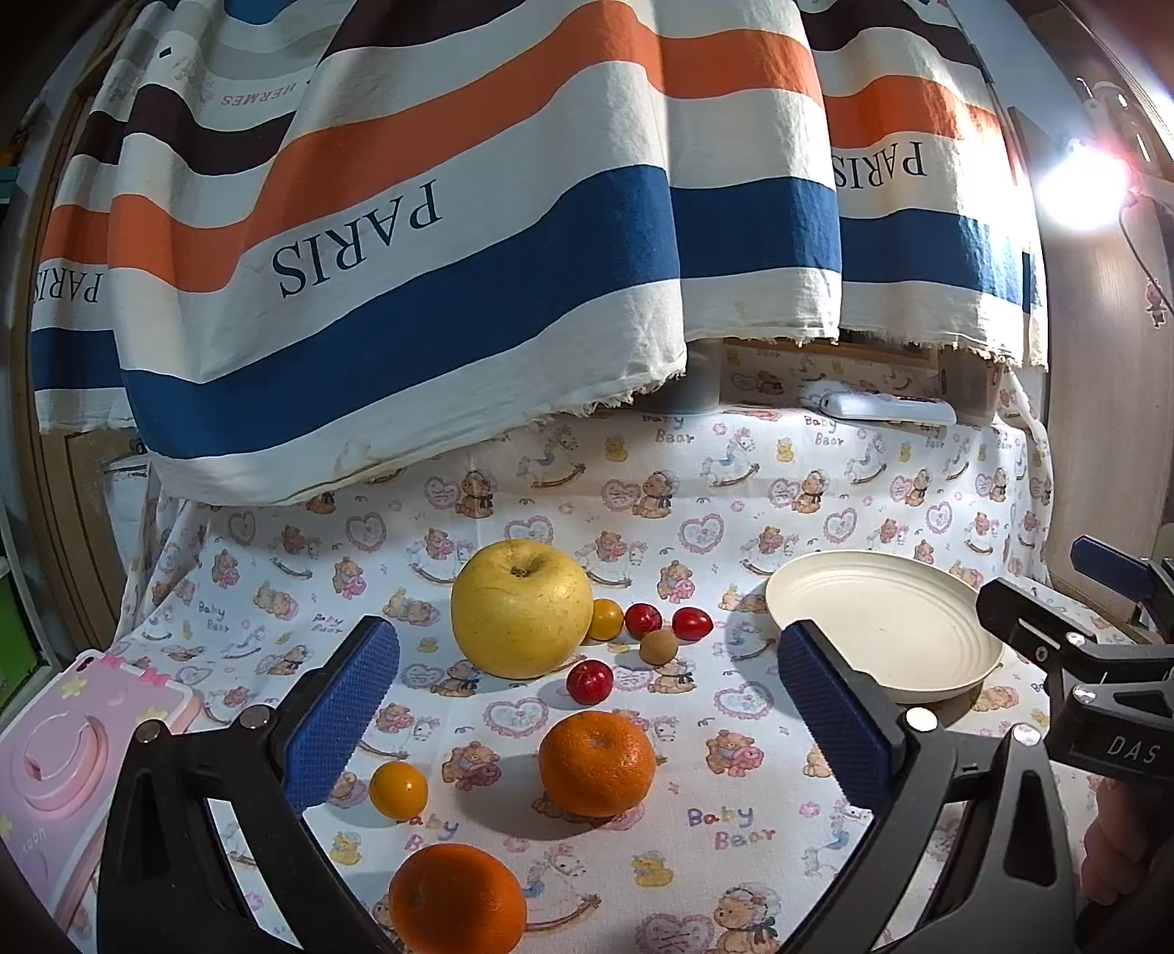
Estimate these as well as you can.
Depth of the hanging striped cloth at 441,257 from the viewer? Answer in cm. 23.4 centimetres
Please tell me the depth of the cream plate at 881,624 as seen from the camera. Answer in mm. 272 millimetres
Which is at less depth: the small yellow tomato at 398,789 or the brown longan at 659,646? The small yellow tomato
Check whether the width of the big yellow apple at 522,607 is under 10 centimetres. Yes
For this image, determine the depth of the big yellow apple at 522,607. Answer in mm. 234 millimetres
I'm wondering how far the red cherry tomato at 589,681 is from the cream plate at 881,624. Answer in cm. 22.2 centimetres
